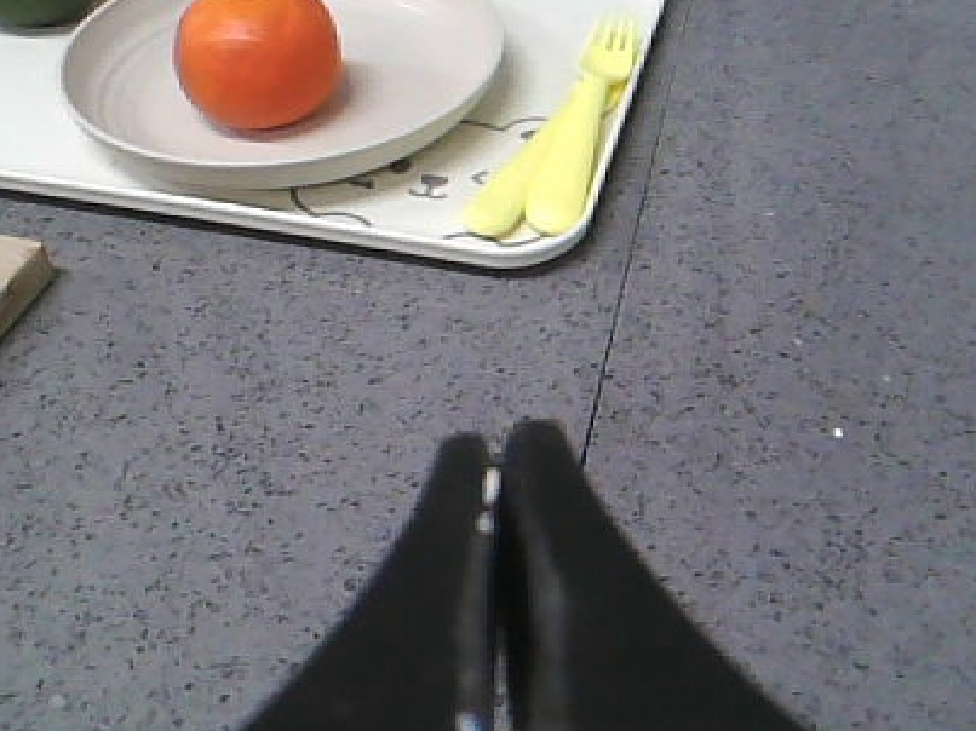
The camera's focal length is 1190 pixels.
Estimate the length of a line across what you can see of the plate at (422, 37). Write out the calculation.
Physical size ≈ 19.4 cm
Edges: (61, 85), (503, 50)
Apparent size = √((503 − 61)² + (85 − 50)²) = 443 px
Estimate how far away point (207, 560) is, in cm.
34.8
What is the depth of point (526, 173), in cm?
48.7
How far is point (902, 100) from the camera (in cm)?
54.7
